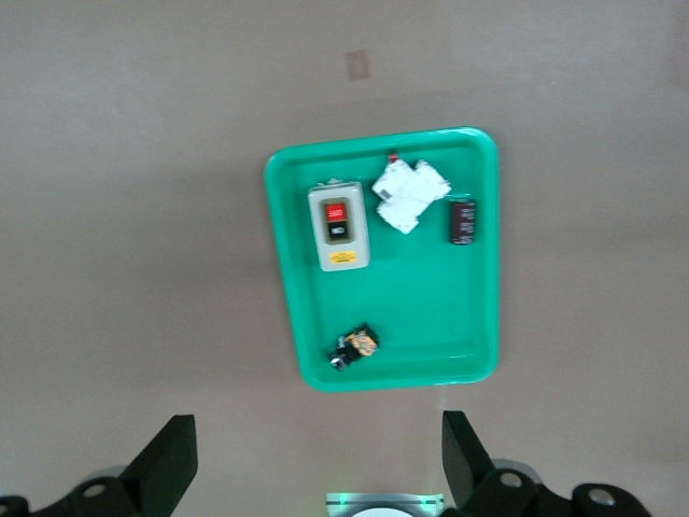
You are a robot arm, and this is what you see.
the green tray @ (424, 293) breadth ... 265 millimeters
